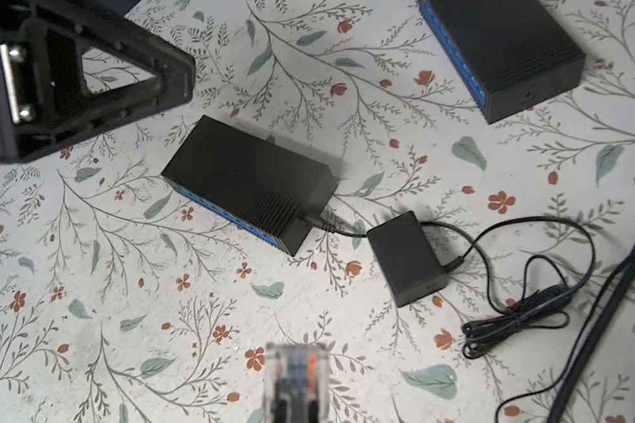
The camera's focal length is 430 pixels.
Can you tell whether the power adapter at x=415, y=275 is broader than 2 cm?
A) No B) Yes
B)
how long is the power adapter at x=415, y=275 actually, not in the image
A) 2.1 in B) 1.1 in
A)
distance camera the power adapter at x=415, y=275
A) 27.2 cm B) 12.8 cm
A)
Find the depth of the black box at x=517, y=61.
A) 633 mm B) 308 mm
B)
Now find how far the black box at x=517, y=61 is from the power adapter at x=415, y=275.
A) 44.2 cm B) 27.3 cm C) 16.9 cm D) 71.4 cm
C)
